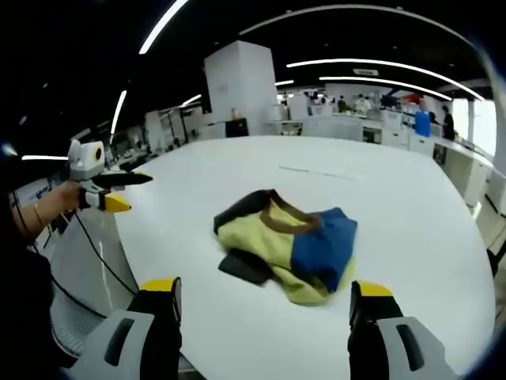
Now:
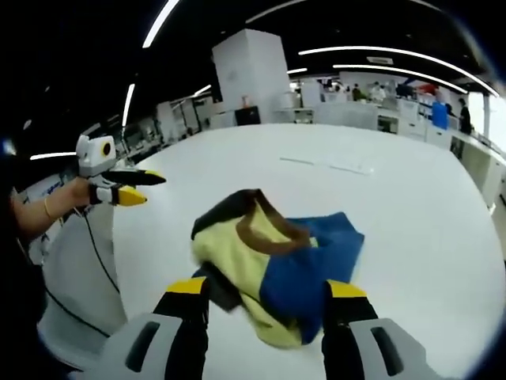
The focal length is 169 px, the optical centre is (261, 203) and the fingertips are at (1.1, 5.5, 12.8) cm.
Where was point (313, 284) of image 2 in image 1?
[329, 251]
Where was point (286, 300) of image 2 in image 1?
[312, 265]
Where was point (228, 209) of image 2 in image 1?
[246, 206]
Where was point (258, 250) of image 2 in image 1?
[283, 232]
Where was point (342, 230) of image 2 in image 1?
[340, 218]
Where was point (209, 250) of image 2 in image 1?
[239, 237]
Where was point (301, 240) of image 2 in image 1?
[314, 222]
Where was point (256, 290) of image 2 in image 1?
[287, 261]
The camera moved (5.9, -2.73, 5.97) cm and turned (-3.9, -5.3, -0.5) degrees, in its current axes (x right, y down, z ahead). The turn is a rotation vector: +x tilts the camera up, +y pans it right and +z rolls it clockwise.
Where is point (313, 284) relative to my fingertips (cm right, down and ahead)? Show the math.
Same point in image 1: (329, 251)
Lens distortion: too large to triangulate
Depth ~ 13.7 cm
Right of the camera ~ 4.7 cm
Down from the camera ~ 7.4 cm
From the fingertips = (right, down, depth) - fingertips = (4.7, 7.4, 13.7) - (1.1, 5.5, 12.8) = (3.6, 1.9, 0.9) cm
Between the fingers? no
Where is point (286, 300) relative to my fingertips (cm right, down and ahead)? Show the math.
Same point in image 1: (312, 265)
Lens distortion: too large to triangulate
Depth ~ 13.4 cm
Right of the camera ~ 2.2 cm
Down from the camera ~ 8.8 cm
From the fingertips = (right, down, depth) - fingertips = (2.2, 8.8, 13.4) - (1.1, 5.5, 12.8) = (1.1, 3.3, 0.6) cm
Between the fingers? no
